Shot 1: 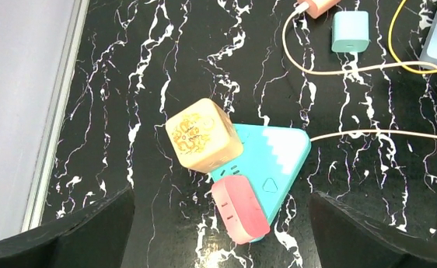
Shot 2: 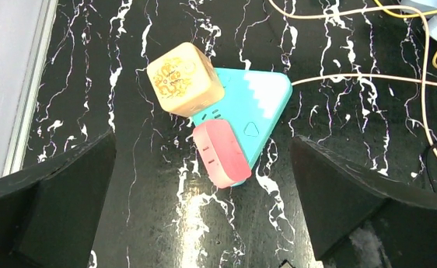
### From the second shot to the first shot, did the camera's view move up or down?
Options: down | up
up

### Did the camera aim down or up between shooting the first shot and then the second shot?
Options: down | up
down

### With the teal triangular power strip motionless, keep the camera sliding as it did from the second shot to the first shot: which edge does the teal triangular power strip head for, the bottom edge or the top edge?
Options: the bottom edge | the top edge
the bottom edge

